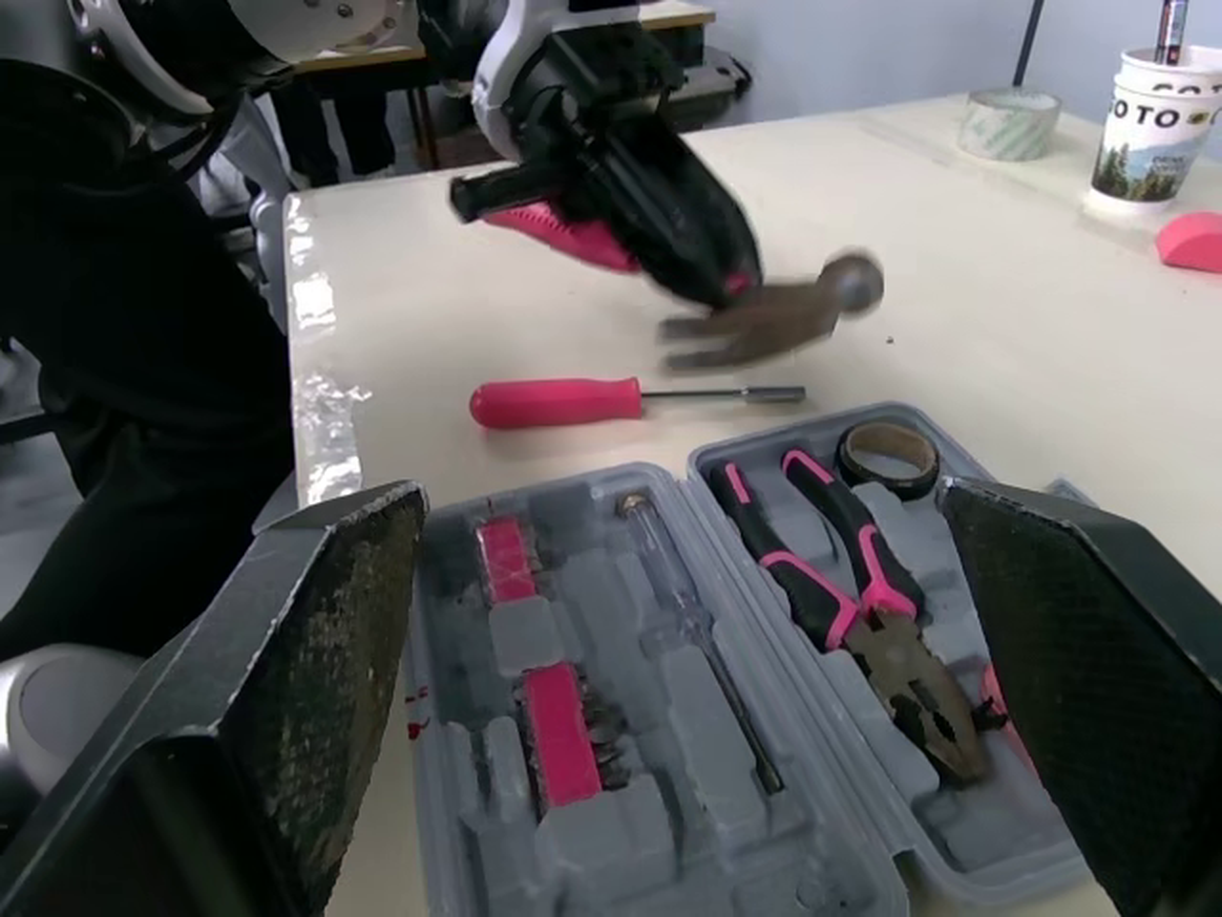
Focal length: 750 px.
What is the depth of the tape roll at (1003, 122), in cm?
62.8
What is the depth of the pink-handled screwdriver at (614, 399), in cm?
38.1
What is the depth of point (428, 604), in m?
0.282
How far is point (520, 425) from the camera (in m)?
0.382
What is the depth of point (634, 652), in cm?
26.2
